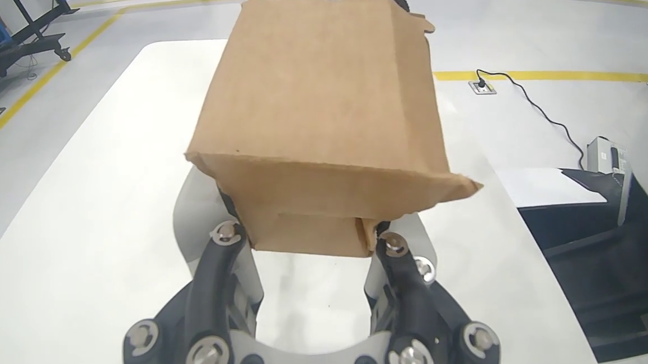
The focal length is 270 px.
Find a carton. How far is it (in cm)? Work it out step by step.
Pixel: (316, 103)
Edges: (194, 164), (434, 89)
Apparent size = sqrt((434 - 194)**2 + (164 - 89)**2) = 251 px
Real size ~ 7.6 cm
Depth = focal length * real size / apparent size = 270 * 7.6 / 251 = 8.2 cm
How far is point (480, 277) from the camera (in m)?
0.254
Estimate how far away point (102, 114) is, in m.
0.421
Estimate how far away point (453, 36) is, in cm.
190.3
